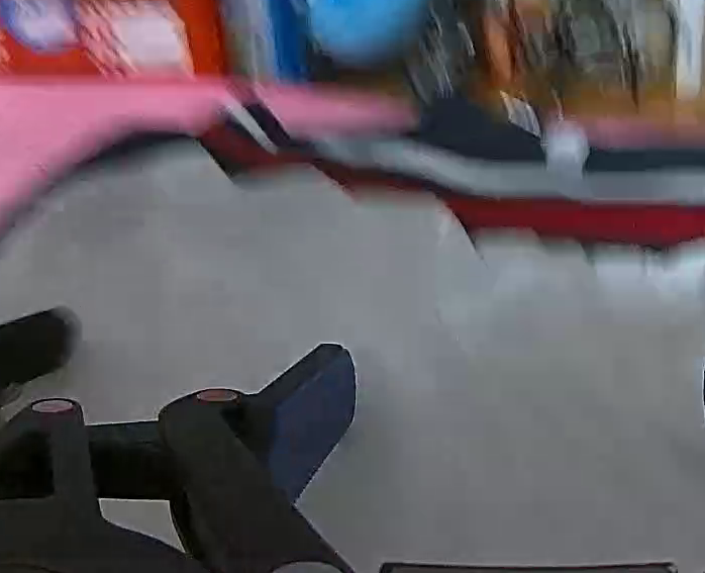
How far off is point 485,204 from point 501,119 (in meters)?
0.066

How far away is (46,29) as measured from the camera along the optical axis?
1.652ft

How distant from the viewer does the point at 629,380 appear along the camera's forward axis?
200 mm

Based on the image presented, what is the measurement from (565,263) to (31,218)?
0.633 ft

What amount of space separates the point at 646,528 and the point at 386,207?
15.2 centimetres

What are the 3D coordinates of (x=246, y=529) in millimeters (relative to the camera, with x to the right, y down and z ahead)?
(-11, 24, 72)

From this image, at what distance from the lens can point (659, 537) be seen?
16.2 cm

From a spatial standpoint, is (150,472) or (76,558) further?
(150,472)

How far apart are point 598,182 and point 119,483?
0.219 metres

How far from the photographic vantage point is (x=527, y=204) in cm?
26.4

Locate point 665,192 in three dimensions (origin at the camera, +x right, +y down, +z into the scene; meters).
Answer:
(0.107, -0.032, 0.245)

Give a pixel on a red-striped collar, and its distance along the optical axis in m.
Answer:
(584, 218), 0.250 m

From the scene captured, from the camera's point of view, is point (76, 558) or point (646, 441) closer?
point (76, 558)

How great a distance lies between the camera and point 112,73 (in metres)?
0.492

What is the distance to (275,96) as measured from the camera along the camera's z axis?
437 mm

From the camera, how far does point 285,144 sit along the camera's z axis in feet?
1.034

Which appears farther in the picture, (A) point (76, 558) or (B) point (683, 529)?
(B) point (683, 529)

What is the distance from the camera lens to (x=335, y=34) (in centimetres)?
41.5
